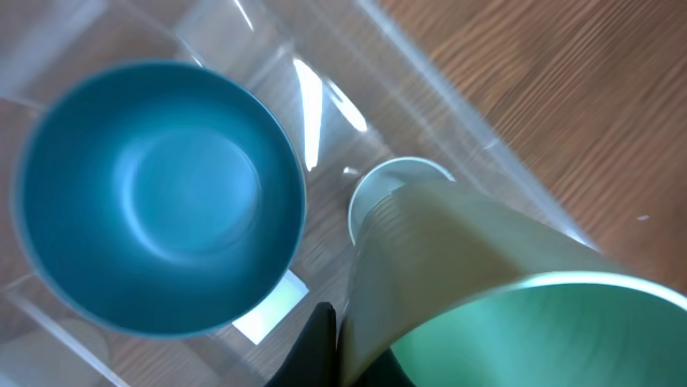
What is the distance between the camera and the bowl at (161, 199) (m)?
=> The bowl at (161, 199) appears at a camera distance of 0.267 metres.
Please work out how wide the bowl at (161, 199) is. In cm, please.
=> For the bowl at (161, 199), the width is 17.1 centimetres.
